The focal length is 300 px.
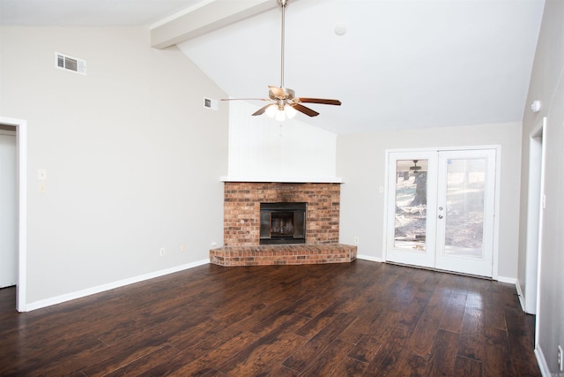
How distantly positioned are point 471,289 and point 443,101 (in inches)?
102

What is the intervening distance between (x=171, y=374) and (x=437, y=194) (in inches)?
179

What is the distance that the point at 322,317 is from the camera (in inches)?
124

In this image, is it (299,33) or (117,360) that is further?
(299,33)

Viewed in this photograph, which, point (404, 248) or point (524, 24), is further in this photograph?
point (404, 248)

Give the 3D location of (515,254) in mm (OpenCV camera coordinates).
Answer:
(3407, 962, 4422)

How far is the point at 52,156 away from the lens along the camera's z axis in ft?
10.8

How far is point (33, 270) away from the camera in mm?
3195

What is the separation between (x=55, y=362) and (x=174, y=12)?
3.78m

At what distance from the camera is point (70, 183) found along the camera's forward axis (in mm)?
3443

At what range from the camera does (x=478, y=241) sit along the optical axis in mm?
4699

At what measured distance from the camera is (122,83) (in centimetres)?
389

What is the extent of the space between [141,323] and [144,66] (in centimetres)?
323

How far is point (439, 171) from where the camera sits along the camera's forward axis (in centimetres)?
498

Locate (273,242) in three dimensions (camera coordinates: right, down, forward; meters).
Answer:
(-0.16, 1.01, 5.71)

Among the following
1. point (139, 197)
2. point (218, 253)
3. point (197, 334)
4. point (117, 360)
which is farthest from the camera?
point (218, 253)

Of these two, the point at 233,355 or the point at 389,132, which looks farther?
the point at 389,132

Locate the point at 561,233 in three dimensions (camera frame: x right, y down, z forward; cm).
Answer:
(174, 28, 188)

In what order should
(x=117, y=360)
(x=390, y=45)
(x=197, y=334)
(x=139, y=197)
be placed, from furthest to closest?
(x=139, y=197) → (x=390, y=45) → (x=197, y=334) → (x=117, y=360)

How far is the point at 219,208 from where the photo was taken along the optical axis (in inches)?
210

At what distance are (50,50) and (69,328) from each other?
284 centimetres

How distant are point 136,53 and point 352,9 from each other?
280 cm

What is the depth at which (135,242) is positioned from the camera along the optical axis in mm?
4125
